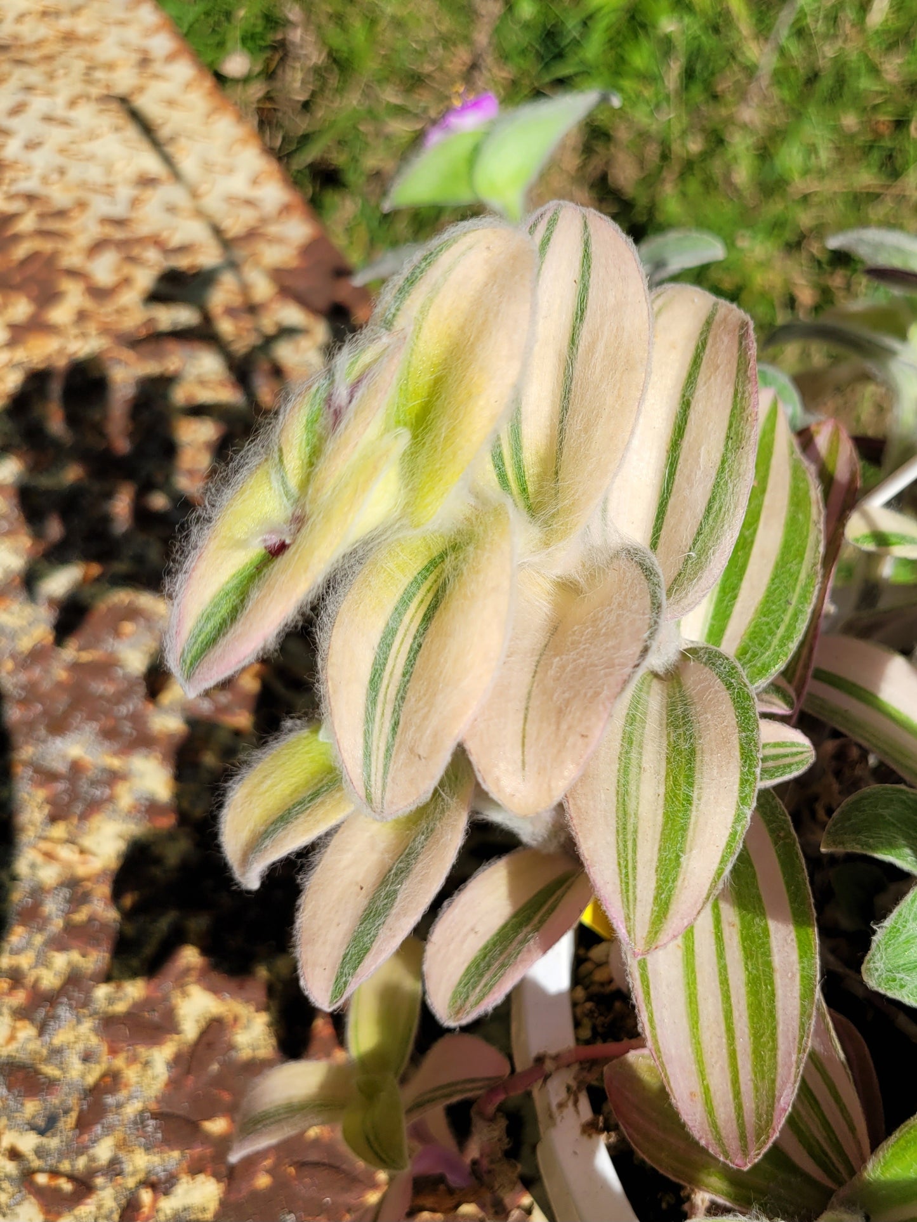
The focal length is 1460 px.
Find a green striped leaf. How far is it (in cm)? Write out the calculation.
Position in the image: (738, 995)
Endpoints: (713, 1153), (771, 793)
Size in pixels = √((771 − 713)² + (1153 − 793)²) = 365 px
Physical size ≈ 4.9 cm
Distance = focal length × physical size / size in pixels = 1460 × 4.9 / 365 = 19.6 cm
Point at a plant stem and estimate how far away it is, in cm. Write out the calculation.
Position in the image: (548, 1070)
Endpoints: (474, 1105), (643, 1040)
Size in pixels = √((643 − 474)² + (1105 − 1040)²) = 181 px
Physical size ≈ 2.8 cm
Distance = focal length × physical size / size in pixels = 1460 × 2.8 / 181 = 22.6 cm
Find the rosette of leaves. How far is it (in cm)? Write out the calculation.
Position in the image: (555, 651)
Endpoints: (511, 233), (724, 1157)
Size in pixels = √((724 − 511)² + (1157 − 233)²) = 948 px
Physical size ≈ 11.9 cm
Distance = focal length × physical size / size in pixels = 1460 × 11.9 / 948 = 18.3 cm
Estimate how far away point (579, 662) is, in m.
0.172
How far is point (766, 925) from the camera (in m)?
0.199
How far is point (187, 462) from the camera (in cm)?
28.6
